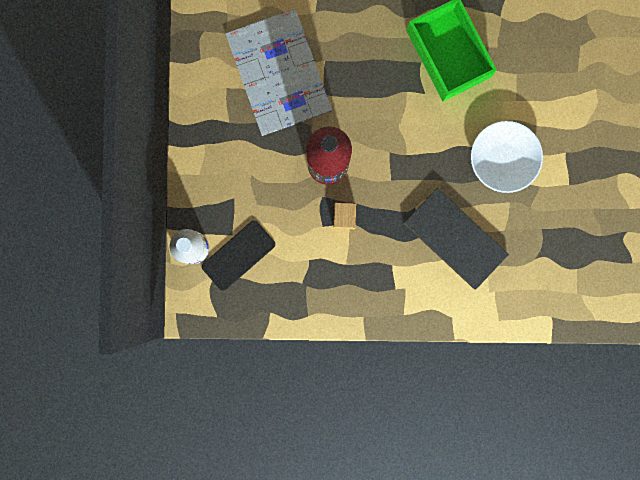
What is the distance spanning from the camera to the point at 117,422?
266.6 centimetres

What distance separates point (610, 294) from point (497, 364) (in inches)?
25.85

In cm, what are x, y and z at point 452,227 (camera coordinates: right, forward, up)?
(28.1, 205.2, 2.6)

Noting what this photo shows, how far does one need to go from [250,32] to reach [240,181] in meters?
0.322

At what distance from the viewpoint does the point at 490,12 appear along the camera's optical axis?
2.100 meters

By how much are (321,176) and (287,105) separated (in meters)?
0.221

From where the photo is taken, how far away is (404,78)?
209.3cm

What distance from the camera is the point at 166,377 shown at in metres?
2.671

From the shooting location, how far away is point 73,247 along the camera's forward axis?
268.8 cm

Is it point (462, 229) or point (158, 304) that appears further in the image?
point (158, 304)

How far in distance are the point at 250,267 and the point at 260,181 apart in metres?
0.186

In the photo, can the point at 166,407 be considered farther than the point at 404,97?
Yes

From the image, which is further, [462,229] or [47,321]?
[47,321]

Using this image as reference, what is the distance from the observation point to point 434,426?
266.6cm

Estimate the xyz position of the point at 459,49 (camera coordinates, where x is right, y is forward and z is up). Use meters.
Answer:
(0.301, 2.093, 0.412)

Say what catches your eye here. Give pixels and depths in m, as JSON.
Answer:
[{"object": "bottle", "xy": [189, 246], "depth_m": 1.932}, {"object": "book", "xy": [278, 72], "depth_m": 2.081}]

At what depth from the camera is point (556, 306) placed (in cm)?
207.0

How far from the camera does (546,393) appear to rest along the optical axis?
2.670m
